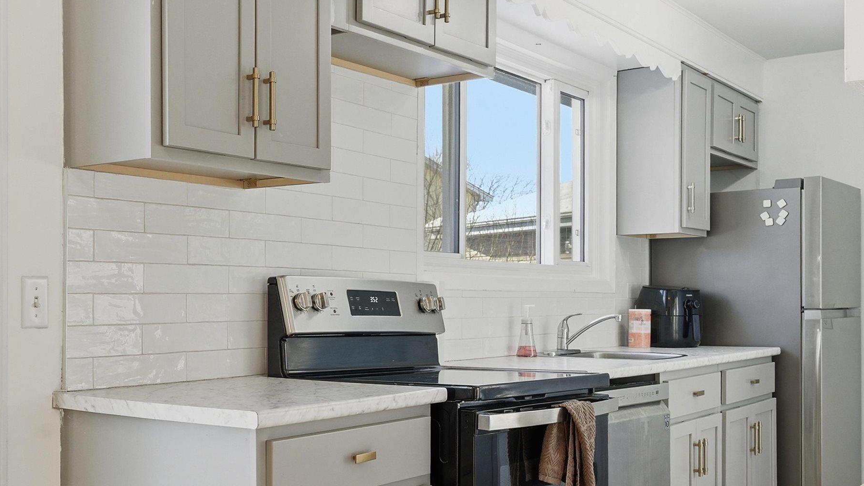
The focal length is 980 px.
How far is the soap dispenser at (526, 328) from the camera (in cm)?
382.5
